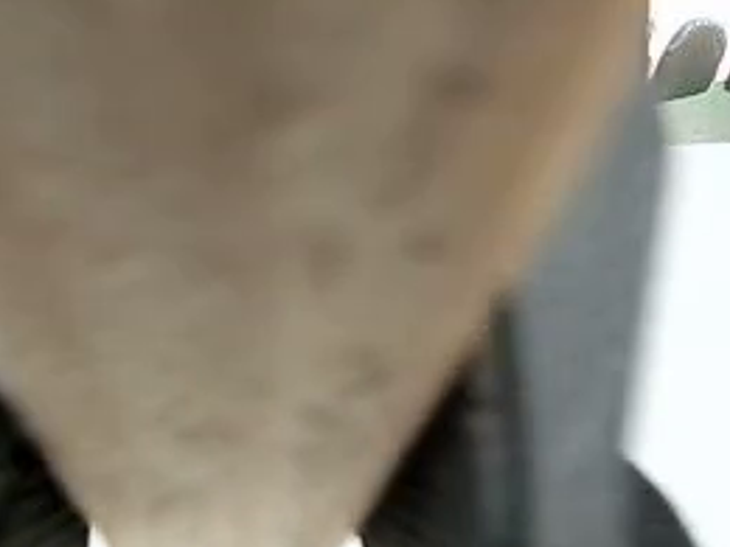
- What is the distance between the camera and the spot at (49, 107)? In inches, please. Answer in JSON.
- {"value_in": 1.6}
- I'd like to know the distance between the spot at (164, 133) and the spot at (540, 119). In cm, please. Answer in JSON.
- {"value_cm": 2.0}
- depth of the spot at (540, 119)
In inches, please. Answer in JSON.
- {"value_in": 1.8}
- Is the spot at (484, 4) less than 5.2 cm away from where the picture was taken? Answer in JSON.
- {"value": true}
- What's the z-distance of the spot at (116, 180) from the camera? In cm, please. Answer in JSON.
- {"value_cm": 4.4}
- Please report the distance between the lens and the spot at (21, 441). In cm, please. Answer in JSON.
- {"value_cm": 6.0}
